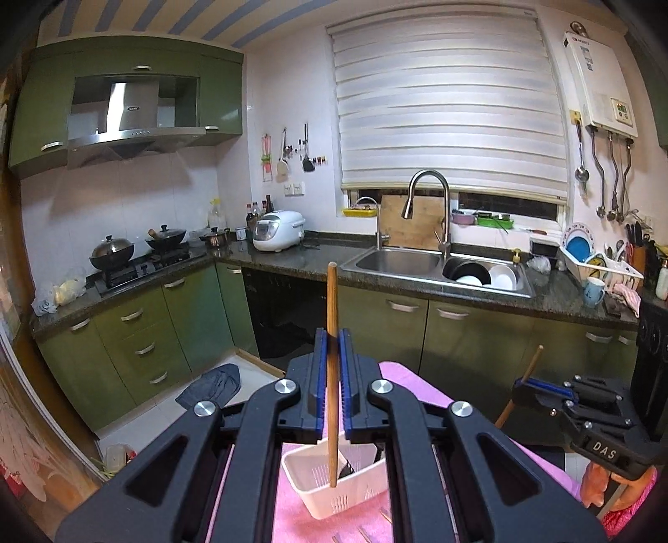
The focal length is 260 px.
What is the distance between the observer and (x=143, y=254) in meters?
1.523

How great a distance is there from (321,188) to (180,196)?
45.26 inches

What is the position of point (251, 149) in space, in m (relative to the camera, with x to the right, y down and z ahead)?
(-0.612, -0.953, 1.738)

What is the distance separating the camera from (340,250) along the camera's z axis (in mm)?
1401

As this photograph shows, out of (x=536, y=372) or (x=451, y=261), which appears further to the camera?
(x=451, y=261)

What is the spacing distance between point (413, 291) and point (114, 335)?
4.814ft

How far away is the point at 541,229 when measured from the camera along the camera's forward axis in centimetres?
103.9

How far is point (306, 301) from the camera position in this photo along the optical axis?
118.7 cm

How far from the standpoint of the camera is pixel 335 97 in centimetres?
139.2

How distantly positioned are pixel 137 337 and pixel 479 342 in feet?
5.373

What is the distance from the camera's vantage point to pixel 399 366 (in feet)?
2.008

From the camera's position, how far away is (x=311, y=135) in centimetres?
152.0

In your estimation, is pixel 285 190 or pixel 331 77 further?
pixel 285 190

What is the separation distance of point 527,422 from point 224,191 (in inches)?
99.90

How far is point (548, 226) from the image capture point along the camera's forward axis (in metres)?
1.010

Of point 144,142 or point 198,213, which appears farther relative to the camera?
point 198,213

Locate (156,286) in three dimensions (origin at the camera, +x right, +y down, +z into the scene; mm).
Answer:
(-970, 67, 1187)

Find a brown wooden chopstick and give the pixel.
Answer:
(332, 376)
